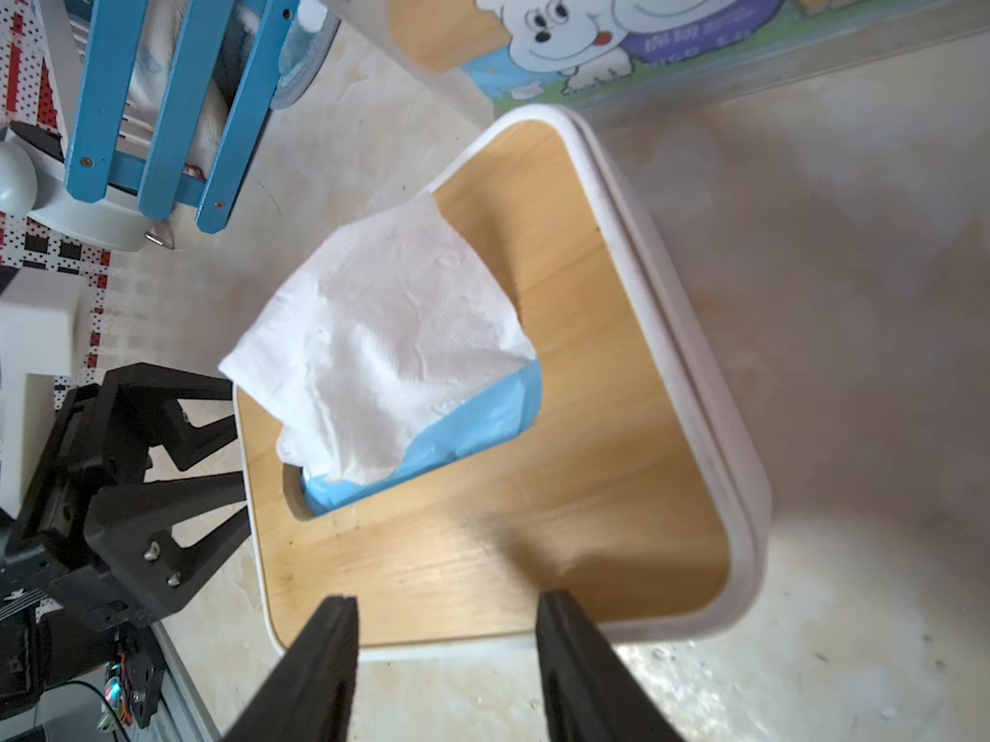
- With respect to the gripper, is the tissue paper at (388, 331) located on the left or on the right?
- Going by the photo, left.
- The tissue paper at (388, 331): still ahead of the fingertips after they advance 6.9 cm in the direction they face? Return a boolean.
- false
